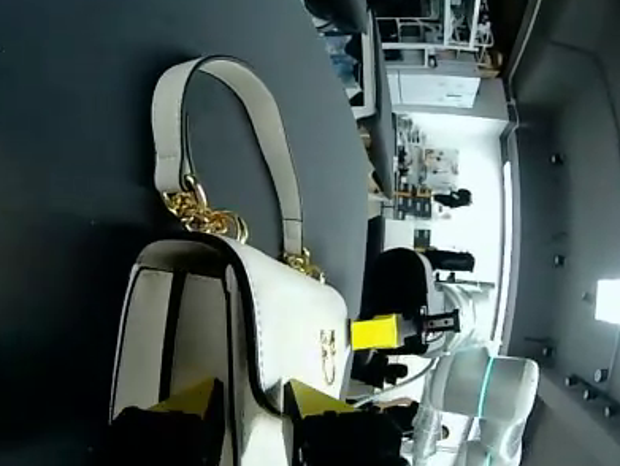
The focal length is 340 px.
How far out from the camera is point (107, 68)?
0.098 m

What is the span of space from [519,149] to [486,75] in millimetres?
1374

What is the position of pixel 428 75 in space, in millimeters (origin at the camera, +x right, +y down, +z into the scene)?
(1700, -2163, 4065)

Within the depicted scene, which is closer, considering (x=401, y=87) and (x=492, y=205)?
(x=401, y=87)

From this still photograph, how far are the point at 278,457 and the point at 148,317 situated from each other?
0.077 m

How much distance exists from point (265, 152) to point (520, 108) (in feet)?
19.710

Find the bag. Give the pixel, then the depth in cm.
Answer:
(276, 306), 12.0 cm

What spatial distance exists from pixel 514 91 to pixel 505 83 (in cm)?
20.7

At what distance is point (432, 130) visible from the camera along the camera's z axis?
5.401 meters

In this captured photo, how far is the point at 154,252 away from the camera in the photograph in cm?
10.8

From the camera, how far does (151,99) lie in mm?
123

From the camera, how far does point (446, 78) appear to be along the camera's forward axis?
13.331ft

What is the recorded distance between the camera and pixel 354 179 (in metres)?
0.634

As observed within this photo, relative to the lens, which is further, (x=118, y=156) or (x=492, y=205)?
(x=492, y=205)

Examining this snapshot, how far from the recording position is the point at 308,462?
6.8cm

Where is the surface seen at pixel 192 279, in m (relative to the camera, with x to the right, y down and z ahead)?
(-0.040, 0.016, 0.109)

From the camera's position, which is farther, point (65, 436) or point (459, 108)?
point (459, 108)

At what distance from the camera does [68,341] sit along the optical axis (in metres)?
0.087
